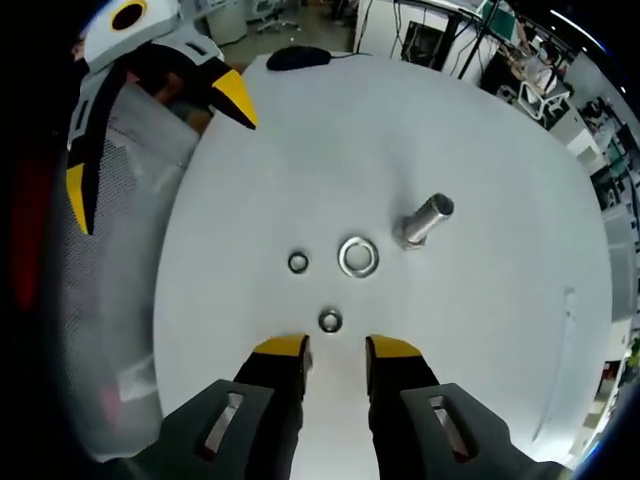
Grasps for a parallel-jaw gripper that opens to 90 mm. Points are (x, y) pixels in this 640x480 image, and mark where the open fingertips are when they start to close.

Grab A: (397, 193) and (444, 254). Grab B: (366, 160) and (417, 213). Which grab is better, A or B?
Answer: A

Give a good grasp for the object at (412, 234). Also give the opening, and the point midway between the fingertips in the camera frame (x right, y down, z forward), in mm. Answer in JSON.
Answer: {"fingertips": [[411, 200], [435, 244]], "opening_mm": 39, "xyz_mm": [73, -17, 150]}

